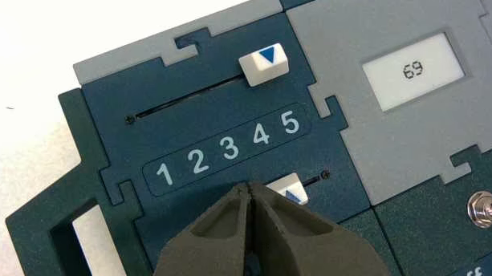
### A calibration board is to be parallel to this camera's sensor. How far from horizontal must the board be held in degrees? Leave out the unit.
11

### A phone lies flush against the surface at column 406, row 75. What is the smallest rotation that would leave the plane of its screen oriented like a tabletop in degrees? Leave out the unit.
1

